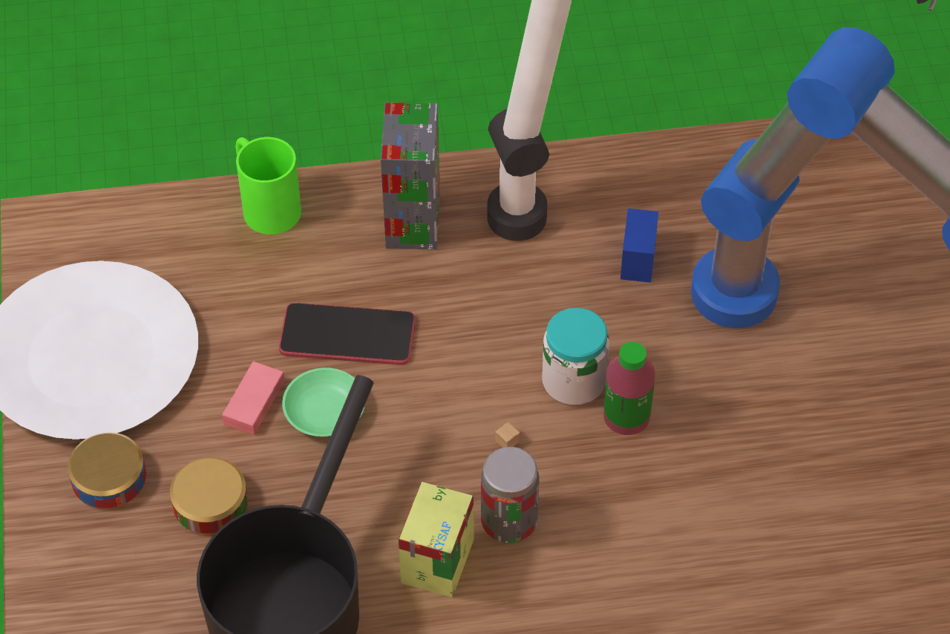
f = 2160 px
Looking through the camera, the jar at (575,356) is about 8 feet away.
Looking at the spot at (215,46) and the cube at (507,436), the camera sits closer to the cube at (507,436).
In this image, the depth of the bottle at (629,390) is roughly 8 feet.
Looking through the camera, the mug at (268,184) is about 9 feet away.
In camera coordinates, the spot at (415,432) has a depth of 8 feet.
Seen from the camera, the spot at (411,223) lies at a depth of 9 feet.
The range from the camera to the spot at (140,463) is 8 feet.
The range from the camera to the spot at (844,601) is 8 feet.
